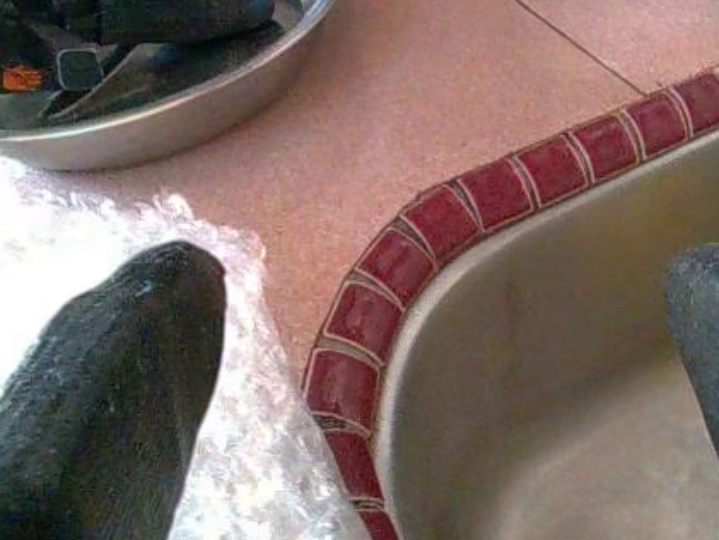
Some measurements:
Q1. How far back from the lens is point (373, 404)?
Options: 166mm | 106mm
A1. 166mm

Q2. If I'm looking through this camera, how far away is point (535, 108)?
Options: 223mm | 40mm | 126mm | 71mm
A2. 223mm

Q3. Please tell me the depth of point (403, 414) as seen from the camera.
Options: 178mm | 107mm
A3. 178mm

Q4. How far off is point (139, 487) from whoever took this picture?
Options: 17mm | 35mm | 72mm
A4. 72mm

